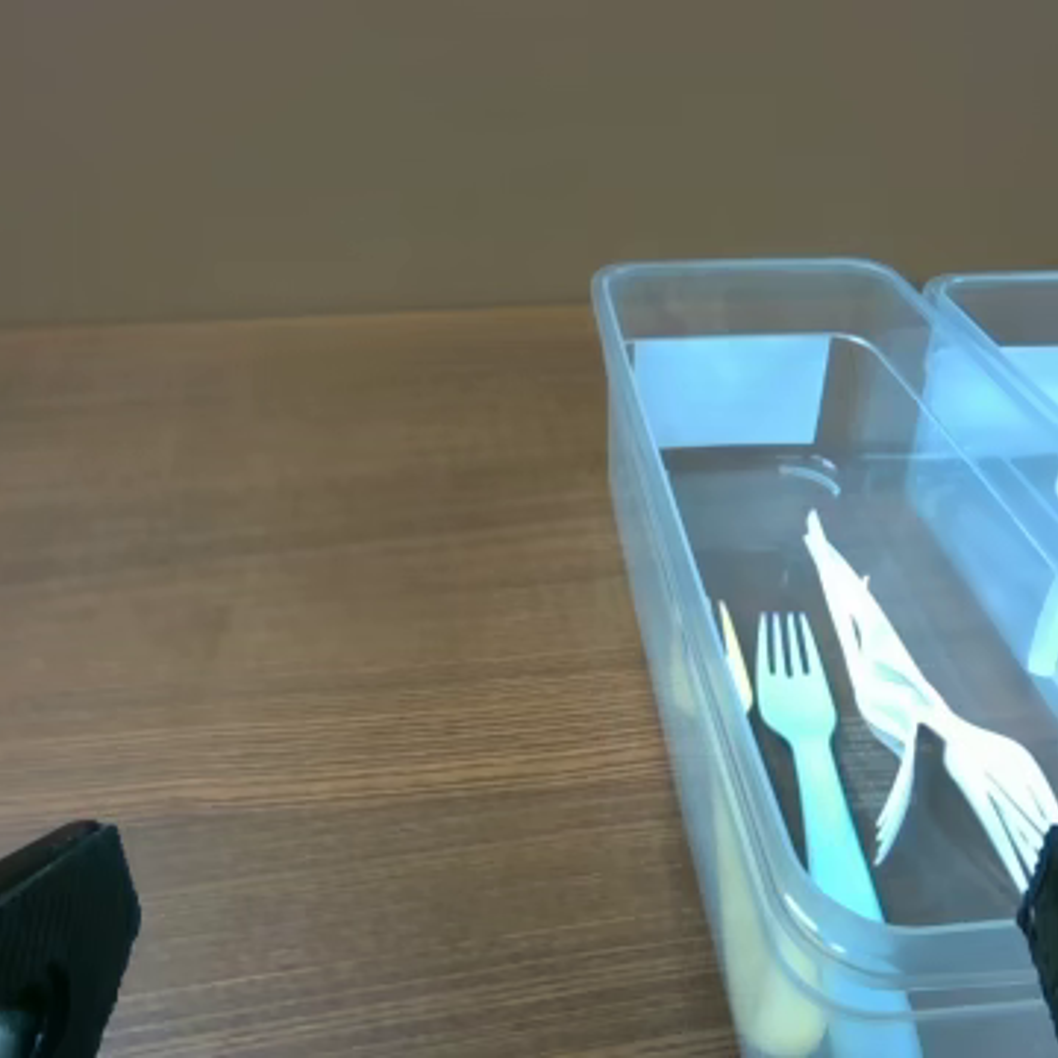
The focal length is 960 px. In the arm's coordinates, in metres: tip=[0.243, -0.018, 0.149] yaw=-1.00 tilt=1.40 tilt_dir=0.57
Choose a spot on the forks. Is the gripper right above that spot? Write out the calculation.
Forks: at (809, 771)
Going straight down, the gripper lands: below the image
Offset right in the image ≈ 0.076 m
Offset up in the image ≈ 0.150 m
Image right, in the arm's axes = (cos(yaw), sin(yaw)) = (cos(-1.00), sin(-1.00)) = (0.540, -0.841)
Image up, in the arm's axes = (-sin(yaw), cos(yaw)) = (0.841, 0.540)
Move = offset right × image right + offset up × image up = 0.076 × (0.540, -0.841) + 0.150 × (0.841, 0.540) = (0.167, 0.017) m
Target = tip + move = (0.243, -0.018) + (0.167, 0.017) = (0.410, -0.001) m
Length of the move = √(0.167² + 0.017²) = 0.168 m
Lined up (within 0.02 m)? 0.168 ≥ 0.02, so no
